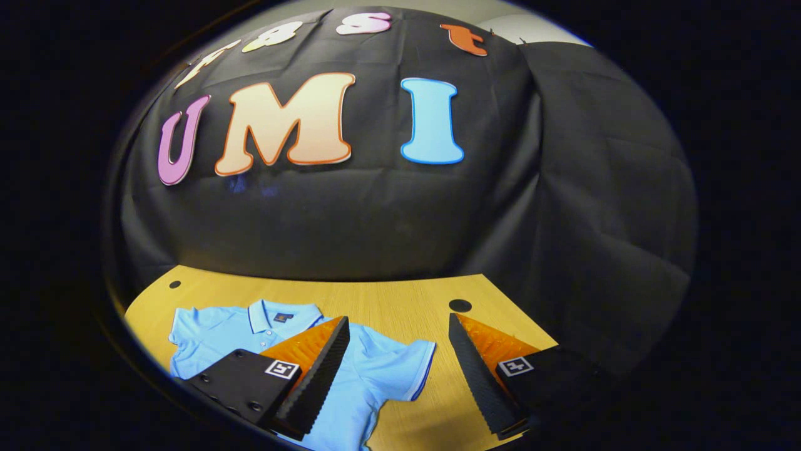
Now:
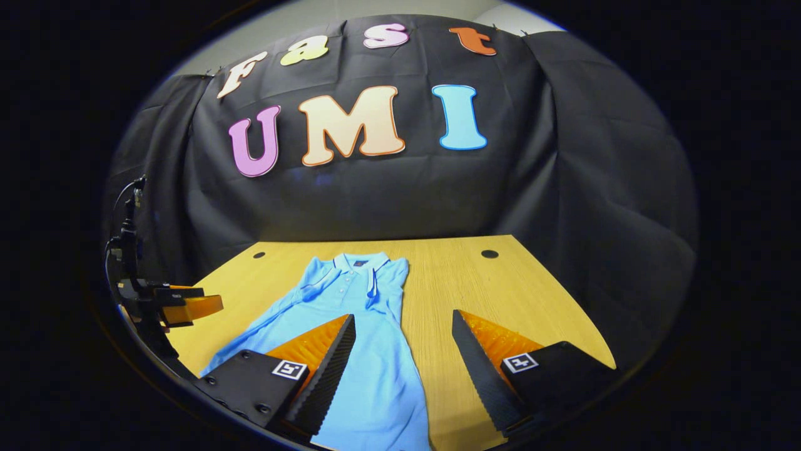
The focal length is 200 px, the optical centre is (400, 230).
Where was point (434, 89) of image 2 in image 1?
[404, 82]
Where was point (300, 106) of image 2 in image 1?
[232, 96]
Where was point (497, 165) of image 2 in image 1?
[472, 186]
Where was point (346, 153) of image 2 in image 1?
[270, 159]
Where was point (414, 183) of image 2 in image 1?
[358, 206]
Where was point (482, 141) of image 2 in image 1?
[457, 154]
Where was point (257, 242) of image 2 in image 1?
[177, 266]
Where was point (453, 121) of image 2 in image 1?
[422, 124]
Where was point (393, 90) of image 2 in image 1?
[349, 78]
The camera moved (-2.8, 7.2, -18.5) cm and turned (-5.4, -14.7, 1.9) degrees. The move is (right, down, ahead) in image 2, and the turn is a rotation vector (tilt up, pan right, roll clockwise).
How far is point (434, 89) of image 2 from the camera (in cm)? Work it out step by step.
Same point in image 1: (404, 82)
Lens distortion: too large to triangulate
Estimated depth: about 52.3 cm
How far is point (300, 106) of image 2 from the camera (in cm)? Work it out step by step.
Same point in image 1: (232, 96)
Lens distortion: too large to triangulate
Estimated depth: about 50.5 cm
